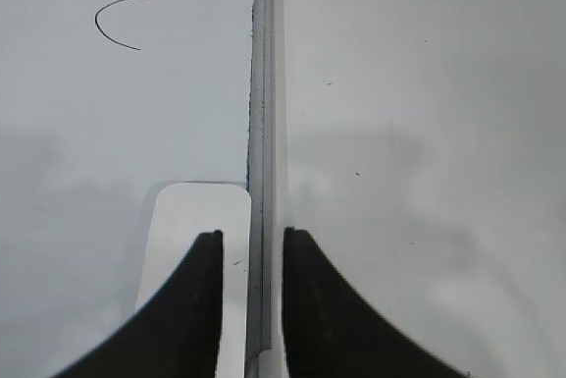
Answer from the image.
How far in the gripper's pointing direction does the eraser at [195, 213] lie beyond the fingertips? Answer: 167 mm in the pointing direction.
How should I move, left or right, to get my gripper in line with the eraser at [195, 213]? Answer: Left.
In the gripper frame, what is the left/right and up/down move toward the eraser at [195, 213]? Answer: Shift 32 mm to the left and 85 mm down.
